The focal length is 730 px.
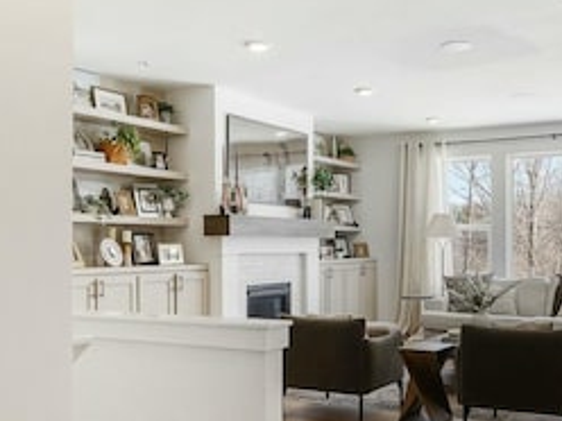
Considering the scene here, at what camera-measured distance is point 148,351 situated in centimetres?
305

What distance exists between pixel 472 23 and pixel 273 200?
3.29 metres

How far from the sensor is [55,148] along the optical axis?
1.95m

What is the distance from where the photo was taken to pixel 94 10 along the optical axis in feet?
14.5

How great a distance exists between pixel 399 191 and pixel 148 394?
642cm

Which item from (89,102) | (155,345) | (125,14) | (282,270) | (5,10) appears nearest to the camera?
(5,10)

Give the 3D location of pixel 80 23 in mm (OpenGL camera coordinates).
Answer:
(-1205, 1138, -4675)

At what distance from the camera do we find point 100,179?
614 centimetres

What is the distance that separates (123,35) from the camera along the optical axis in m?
4.92

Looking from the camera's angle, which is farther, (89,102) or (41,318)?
(89,102)

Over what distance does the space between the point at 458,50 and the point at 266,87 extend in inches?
75.9

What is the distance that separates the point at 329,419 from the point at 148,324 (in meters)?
2.08

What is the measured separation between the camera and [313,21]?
4.51 m

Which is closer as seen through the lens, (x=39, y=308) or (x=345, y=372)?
(x=39, y=308)

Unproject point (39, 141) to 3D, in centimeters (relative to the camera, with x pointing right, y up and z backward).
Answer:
(-59, 17, -190)

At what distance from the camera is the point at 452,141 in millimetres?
8682

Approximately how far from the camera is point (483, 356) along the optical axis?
405 centimetres

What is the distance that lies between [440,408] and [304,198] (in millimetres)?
3566

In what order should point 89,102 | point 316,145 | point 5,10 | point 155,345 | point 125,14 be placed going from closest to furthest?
point 5,10 < point 155,345 < point 125,14 < point 89,102 < point 316,145

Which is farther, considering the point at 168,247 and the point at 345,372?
the point at 168,247

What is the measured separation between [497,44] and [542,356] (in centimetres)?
215

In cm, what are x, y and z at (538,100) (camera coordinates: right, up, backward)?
(242, 103, -670)

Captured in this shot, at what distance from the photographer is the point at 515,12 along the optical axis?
4.15 m
